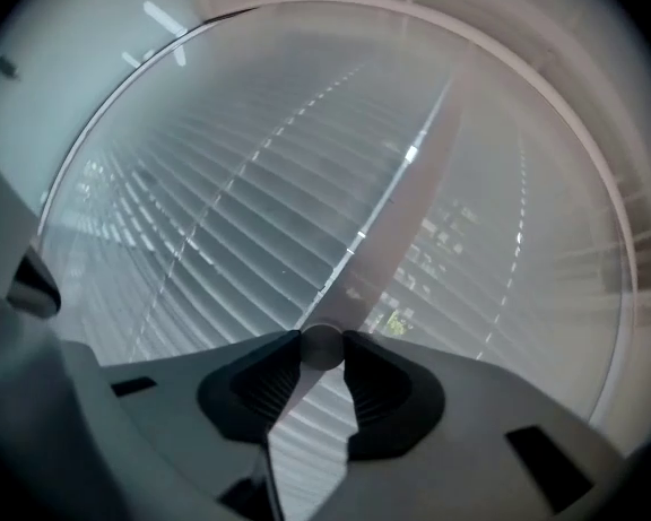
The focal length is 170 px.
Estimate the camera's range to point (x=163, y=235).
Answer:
Around 15.9 cm
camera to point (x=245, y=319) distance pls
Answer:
Around 14.7 cm
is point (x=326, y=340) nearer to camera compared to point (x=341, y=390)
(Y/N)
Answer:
Y
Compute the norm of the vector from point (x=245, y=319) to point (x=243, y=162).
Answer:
Around 17.3 cm
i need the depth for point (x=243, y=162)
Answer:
Around 17.0 cm
